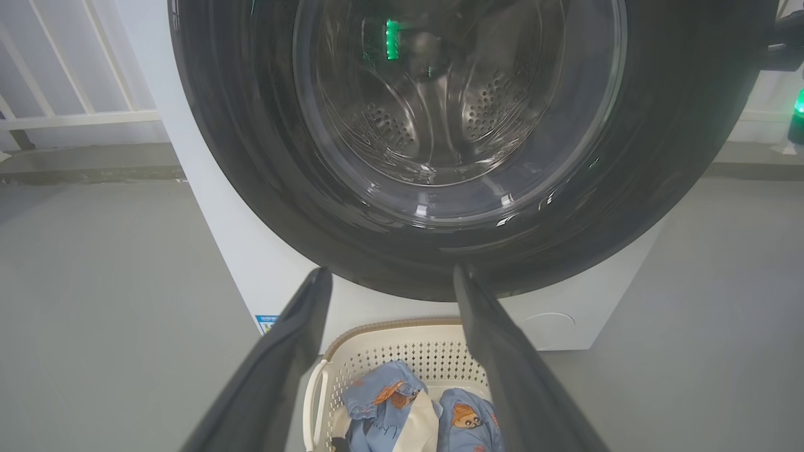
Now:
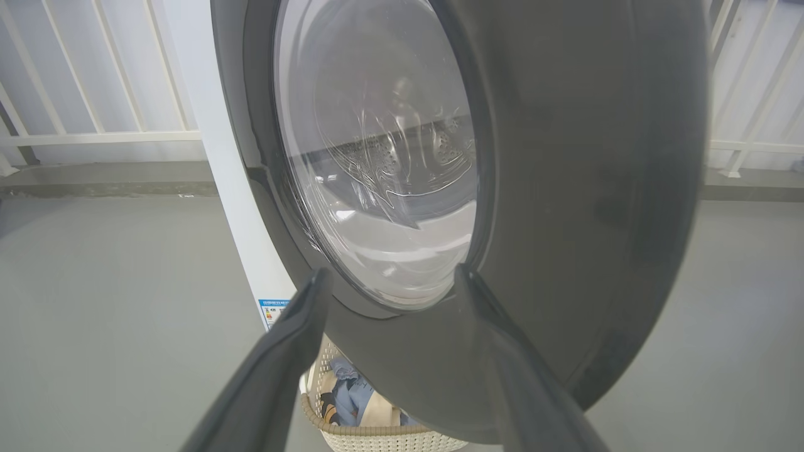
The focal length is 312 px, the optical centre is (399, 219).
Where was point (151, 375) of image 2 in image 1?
[141, 397]
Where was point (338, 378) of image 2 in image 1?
[352, 417]
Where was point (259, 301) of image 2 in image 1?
[255, 316]
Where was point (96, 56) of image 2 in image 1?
[77, 28]
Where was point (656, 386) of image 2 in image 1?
[729, 416]
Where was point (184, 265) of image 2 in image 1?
[181, 261]
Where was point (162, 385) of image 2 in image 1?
[153, 410]
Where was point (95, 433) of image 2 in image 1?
out of view
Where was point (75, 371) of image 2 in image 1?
[61, 389]
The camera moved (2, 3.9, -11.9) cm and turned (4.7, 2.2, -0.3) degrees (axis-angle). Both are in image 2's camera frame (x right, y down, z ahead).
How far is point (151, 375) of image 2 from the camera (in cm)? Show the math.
Match in image 1: (141, 397)
Lens distortion: too large to triangulate
Estimated depth ≈ 59.5 cm
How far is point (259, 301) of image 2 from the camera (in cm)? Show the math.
Match in image 1: (255, 316)
Lens distortion: small
Without the rotation = (255, 316) rotated by (-4.7, -2.2, 0.3) degrees = (235, 346)
Parallax in y = 346 - 301 = 45 px
Pixels from centre = 346 - 219 = 127 px
Depth = (focal length · move down - pixels from centre · move ahead) / parallax = (312 · 3.9 - 127 · (-11.9)) / 45 = (1216.8 - (-1511.3)) / 45 = 2728.1 / 45 = 60.6 cm
